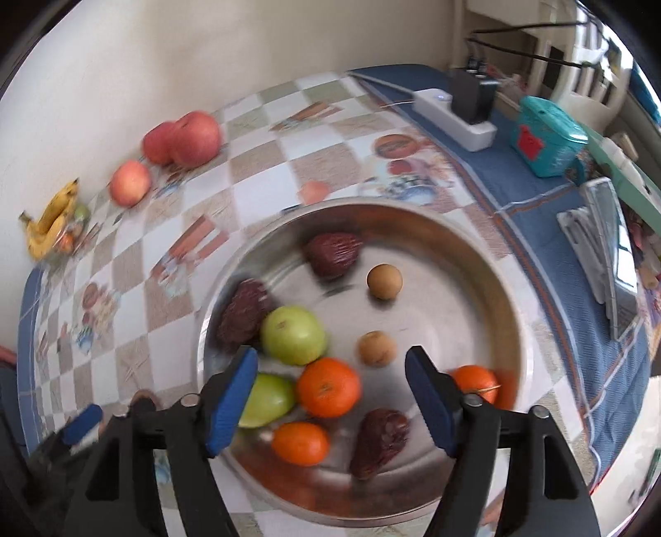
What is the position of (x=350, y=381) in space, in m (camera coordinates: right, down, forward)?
(0.012, 0.056, 0.139)

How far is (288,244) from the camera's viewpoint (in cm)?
18.8

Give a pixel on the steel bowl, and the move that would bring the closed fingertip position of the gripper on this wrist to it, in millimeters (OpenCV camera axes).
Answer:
(412,211), offset (59, -89, 42)

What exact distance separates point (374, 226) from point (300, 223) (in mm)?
56

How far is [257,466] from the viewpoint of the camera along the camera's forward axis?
12.9 cm

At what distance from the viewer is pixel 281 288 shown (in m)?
0.19

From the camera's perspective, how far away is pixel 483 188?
198 millimetres

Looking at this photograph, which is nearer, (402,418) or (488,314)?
(402,418)

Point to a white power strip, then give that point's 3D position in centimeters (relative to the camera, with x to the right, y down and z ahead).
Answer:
(455, 119), at (14.4, -18.7, 21.9)

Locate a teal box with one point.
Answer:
(545, 140)

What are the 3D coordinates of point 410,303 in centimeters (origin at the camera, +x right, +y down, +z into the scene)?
(5.8, 1.4, 17.7)

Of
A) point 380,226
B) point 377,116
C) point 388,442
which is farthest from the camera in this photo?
point 377,116

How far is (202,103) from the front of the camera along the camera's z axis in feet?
1.02

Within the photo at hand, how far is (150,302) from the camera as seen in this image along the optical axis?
0.690 ft

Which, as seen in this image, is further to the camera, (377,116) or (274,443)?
(377,116)

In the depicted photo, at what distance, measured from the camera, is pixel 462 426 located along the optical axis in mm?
61

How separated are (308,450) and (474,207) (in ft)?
0.76

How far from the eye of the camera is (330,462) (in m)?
0.14

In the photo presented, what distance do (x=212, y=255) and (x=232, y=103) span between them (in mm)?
308

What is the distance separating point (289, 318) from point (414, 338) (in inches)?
3.51
